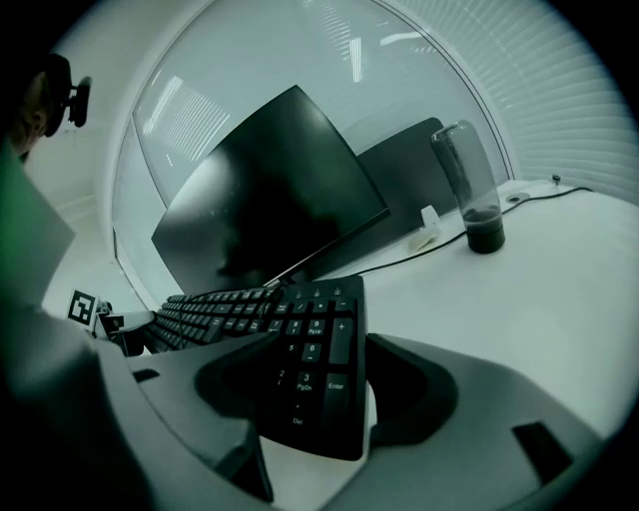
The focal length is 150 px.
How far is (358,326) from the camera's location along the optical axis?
0.095 metres

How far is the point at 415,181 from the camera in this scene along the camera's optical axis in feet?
1.007

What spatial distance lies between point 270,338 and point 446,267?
27.9 cm

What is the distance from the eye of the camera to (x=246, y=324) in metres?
0.110

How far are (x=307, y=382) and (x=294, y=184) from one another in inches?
12.10

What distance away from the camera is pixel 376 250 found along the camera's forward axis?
407mm

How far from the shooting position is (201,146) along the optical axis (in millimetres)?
403

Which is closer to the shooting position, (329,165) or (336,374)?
(336,374)

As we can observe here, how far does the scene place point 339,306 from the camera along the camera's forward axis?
103mm

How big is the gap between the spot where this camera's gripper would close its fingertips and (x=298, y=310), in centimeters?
1.7

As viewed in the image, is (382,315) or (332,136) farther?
(332,136)

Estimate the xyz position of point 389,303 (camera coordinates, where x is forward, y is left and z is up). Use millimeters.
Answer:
(239, -117, -79)

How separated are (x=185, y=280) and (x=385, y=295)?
545 millimetres

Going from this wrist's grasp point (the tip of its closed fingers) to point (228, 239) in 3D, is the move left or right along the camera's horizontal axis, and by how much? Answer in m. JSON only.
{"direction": "left", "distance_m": 0.212}

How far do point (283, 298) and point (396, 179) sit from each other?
36.5 centimetres

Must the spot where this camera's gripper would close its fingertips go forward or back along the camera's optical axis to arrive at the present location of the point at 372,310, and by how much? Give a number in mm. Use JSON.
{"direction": "forward", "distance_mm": 143}

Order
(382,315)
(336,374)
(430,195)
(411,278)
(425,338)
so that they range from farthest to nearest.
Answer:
(430,195), (411,278), (382,315), (425,338), (336,374)

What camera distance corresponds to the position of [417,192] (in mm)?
317

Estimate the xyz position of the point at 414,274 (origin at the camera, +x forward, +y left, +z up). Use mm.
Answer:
(253, -174, -32)

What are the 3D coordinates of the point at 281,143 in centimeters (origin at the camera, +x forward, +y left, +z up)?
(26.0, 8.2, 23.4)

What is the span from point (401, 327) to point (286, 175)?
336 mm

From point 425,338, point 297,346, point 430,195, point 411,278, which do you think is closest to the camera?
point 297,346

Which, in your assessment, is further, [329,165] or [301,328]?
[329,165]

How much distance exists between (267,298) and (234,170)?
0.313 meters

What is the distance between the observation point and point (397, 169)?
305mm

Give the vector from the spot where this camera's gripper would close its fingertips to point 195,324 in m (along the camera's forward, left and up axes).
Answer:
(0.014, 0.122, -0.016)

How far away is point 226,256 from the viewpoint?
1.098ft
